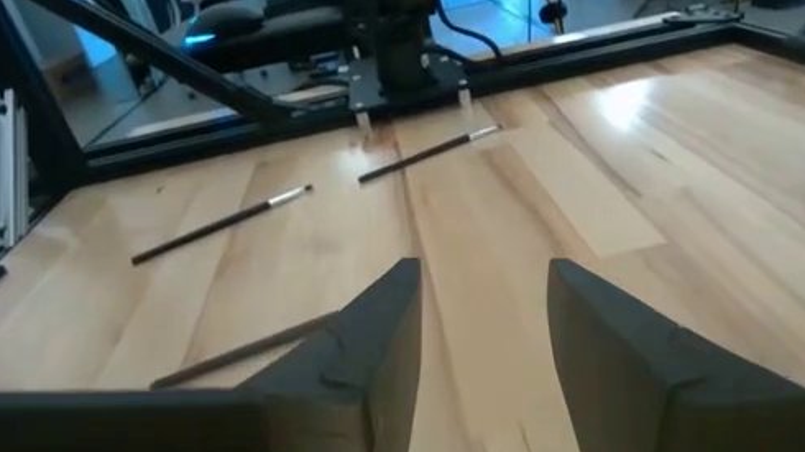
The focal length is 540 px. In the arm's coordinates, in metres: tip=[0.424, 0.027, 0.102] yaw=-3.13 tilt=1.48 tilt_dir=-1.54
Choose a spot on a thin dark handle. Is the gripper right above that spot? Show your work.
Thin dark handle: at (211, 365)
Where the gripper would land: below the picture
Gap right in the picture ~ -0.150 m
Gap up in the picture ~ 0.116 m
Picture right, in the arm's axes = (cos(yaw), sin(yaw)) = (cos(-3.13), sin(-3.13)) = (-1.000, -0.012)
Picture up, in the arm's axes = (-sin(yaw), cos(yaw)) = (0.012, -1.000)
Move = gap right * picture right + gap up * picture up = -0.150 * (-1.000, -0.012) + 0.116 * (0.012, -1.000) = (0.151, -0.114) m
Goal = tip + move = (0.424, 0.027) + (0.151, -0.114) = (0.575, -0.087) m
Length of the move = sqrt(0.151**2 + (-0.114)**2) = 0.189 m
Lined up (within 0.02 m)? 0.189 >= 0.02, so no
